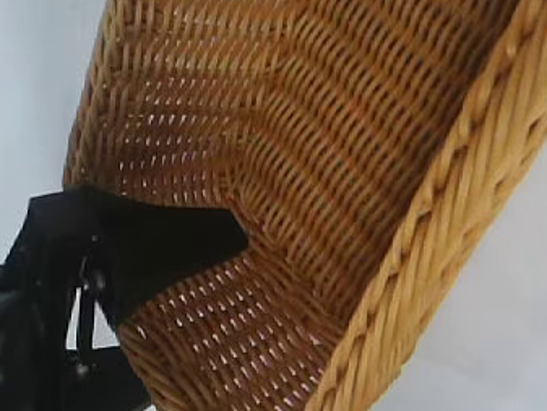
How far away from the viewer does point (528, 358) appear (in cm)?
30.2

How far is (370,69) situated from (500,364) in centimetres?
12.7

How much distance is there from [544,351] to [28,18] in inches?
18.18

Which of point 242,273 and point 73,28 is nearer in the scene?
point 242,273

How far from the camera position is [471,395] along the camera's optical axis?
0.33 m

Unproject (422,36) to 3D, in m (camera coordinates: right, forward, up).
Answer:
(0.058, 0.318, 0.066)

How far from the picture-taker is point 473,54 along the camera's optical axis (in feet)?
0.99

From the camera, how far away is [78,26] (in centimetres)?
55.3

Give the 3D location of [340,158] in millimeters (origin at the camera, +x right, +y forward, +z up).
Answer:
(29, 360, 20)

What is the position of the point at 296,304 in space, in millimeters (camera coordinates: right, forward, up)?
(10, 374, -44)

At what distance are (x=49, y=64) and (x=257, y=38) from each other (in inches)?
10.49

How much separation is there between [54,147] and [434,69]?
36.4 cm

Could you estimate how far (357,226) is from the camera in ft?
1.17

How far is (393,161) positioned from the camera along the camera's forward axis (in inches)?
13.27

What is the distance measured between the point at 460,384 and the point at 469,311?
0.102ft

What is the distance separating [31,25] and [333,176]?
0.34m

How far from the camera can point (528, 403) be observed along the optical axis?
30.5 cm

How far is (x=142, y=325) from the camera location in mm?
362

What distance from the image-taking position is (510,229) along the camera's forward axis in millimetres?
299
